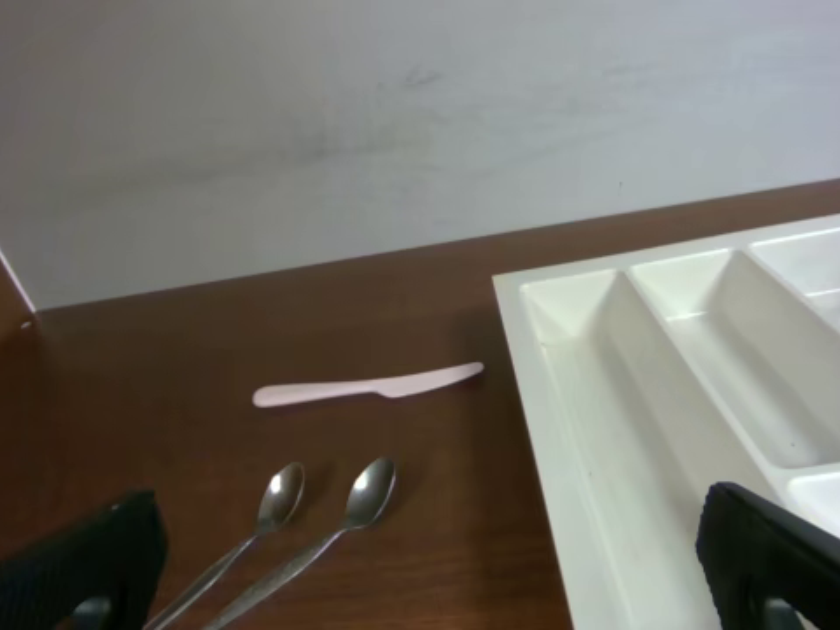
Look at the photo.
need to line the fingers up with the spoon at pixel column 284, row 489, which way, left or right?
left

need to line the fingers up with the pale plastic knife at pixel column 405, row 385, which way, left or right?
left

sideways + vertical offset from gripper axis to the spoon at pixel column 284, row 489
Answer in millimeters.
89 to the left / 165 down

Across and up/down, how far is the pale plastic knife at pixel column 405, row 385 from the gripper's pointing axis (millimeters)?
22 to the left / 154 down

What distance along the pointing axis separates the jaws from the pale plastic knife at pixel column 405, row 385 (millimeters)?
276

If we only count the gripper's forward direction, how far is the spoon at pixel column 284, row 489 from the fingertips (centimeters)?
18.3

